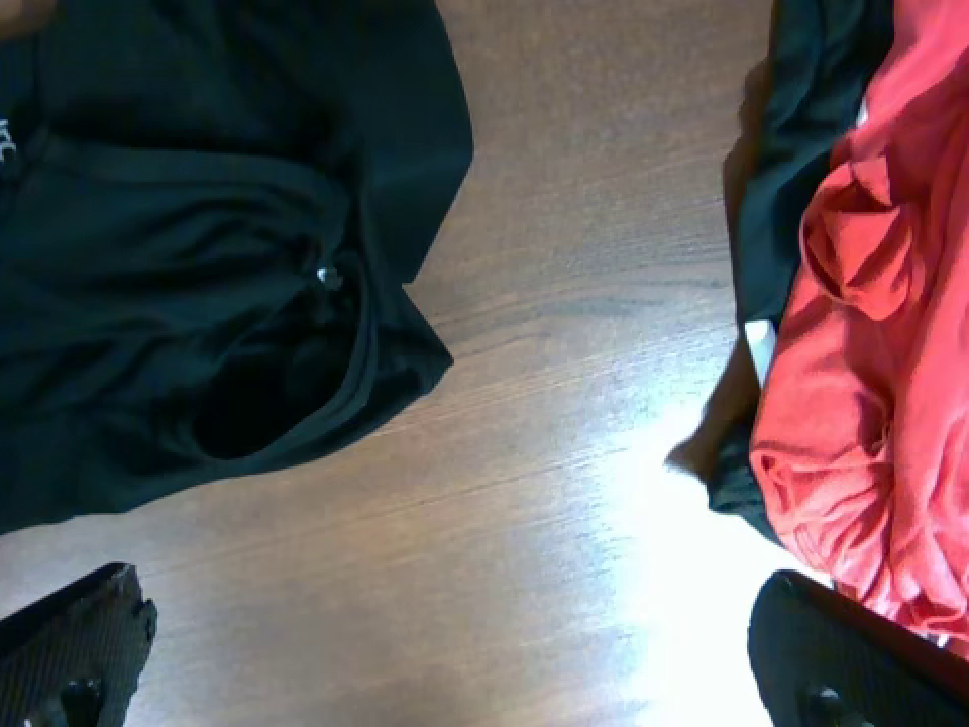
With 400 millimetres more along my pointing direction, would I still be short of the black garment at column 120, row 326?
No.
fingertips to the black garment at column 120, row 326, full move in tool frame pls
Left: 14.8 centimetres; down: 3.5 centimetres; forward: 19.8 centimetres.
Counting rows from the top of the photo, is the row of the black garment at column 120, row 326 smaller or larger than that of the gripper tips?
Smaller.
